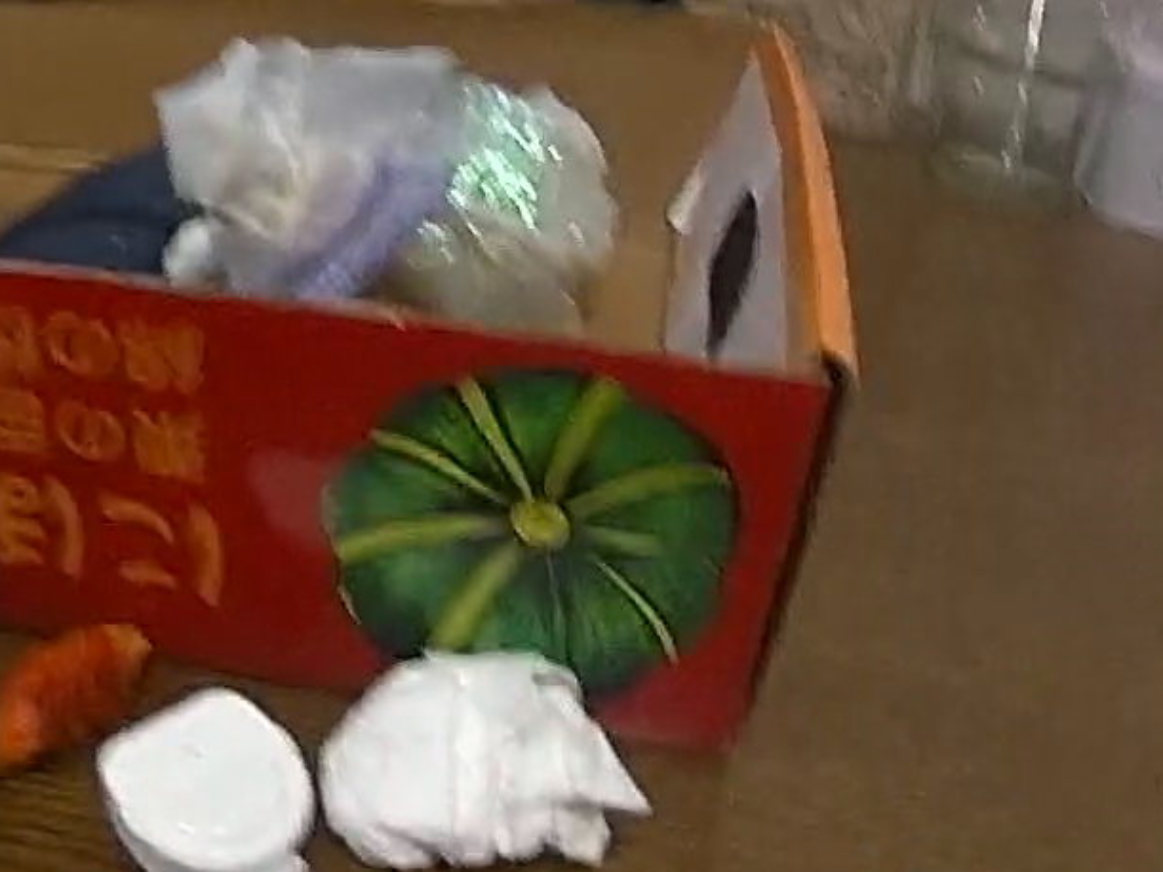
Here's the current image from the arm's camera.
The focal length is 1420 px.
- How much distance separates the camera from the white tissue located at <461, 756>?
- about 198 millimeters
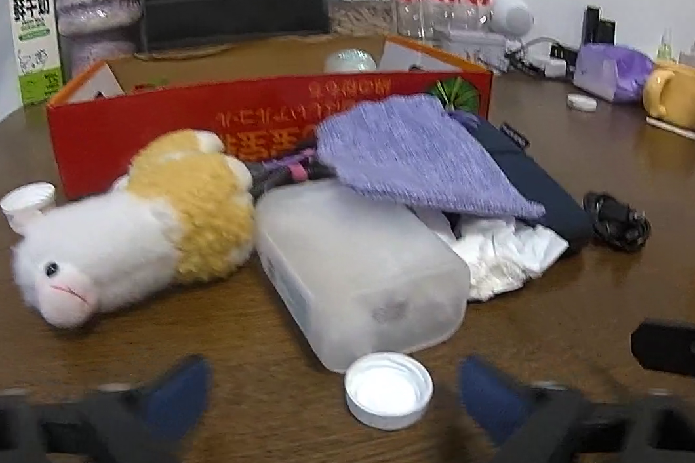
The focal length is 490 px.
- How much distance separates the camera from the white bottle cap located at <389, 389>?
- about 164 millimeters
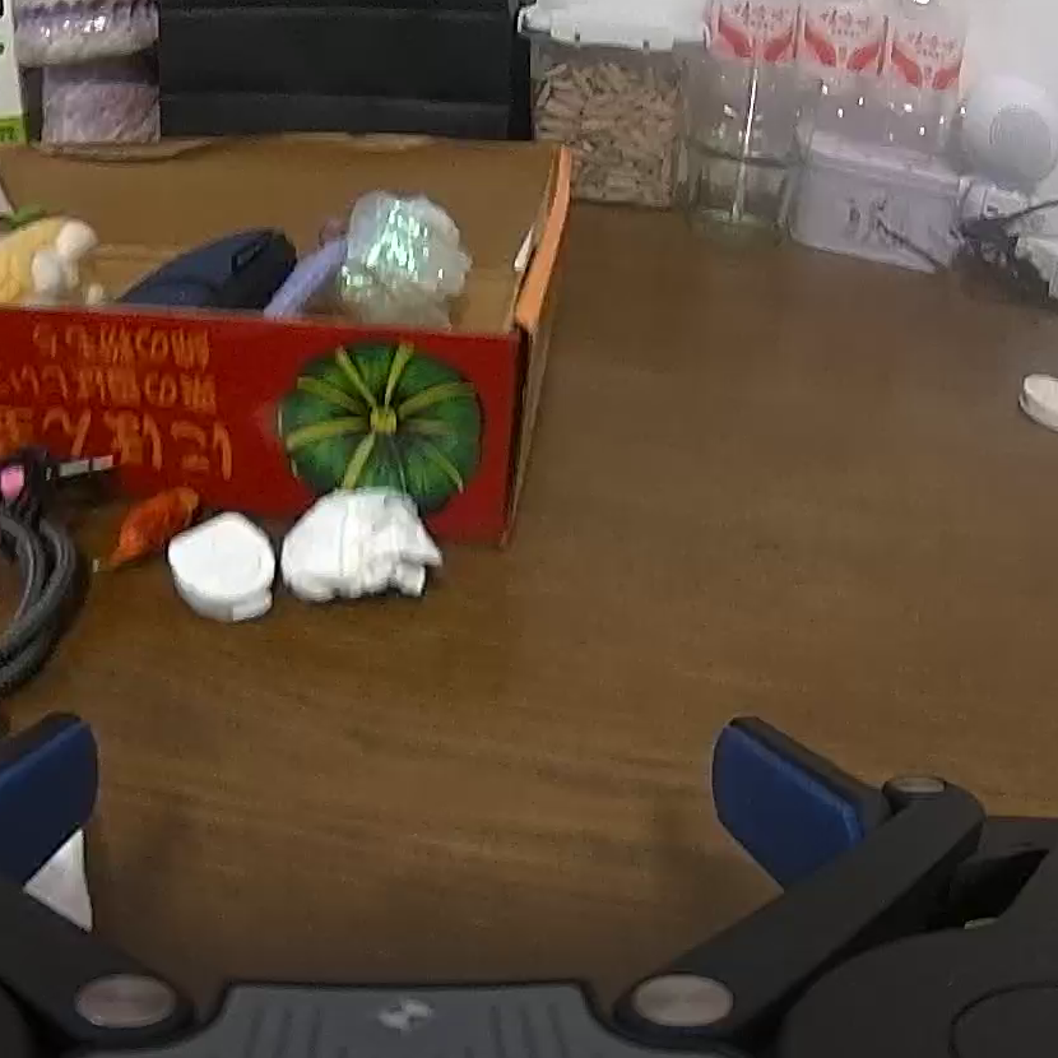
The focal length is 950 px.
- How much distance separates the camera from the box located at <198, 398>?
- about 277 millimeters
